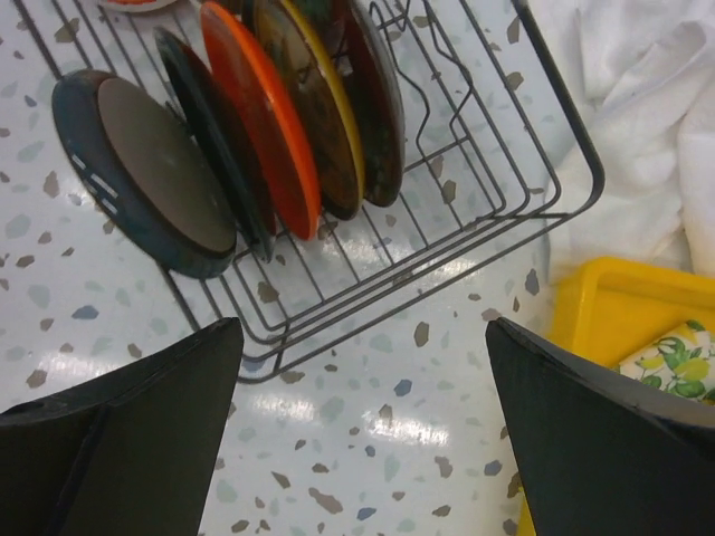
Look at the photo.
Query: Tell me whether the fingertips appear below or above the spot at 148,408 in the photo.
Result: The fingertips appear above the spot at 148,408 in the photo.
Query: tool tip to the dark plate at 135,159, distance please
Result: Distance from the claw tips to the dark plate at 135,159 is estimated at 16.2 centimeters.
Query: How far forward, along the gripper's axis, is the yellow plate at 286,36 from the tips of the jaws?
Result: Along the gripper's pointing direction, the yellow plate at 286,36 lies ahead of the fingertips by 15.4 centimeters.
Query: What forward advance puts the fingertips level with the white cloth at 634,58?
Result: The white cloth at 634,58 lies ahead of the gripper tips, along the gripper axis, by 26.0 centimeters.
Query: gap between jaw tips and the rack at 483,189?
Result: Measured from the fingertips, the rack at 483,189 is 25.3 centimeters away.
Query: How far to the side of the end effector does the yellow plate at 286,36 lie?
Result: In the left-right direction, the yellow plate at 286,36 is displaced from the claw by 4.0 centimeters to the left.
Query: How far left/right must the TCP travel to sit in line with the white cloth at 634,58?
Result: Laterally, the white cloth at 634,58 lies away from the gripper tips by 20.7 centimeters to the right.
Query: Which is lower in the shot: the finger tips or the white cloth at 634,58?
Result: The finger tips are lower in the shot.
